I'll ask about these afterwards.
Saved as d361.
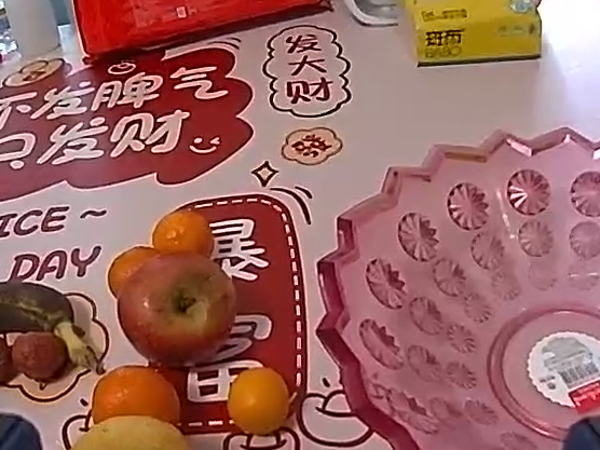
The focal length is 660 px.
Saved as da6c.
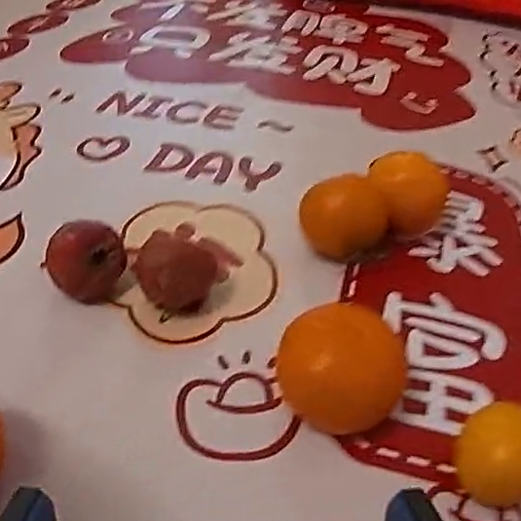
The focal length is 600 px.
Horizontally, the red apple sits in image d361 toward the left.
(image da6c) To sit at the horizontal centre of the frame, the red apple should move right.
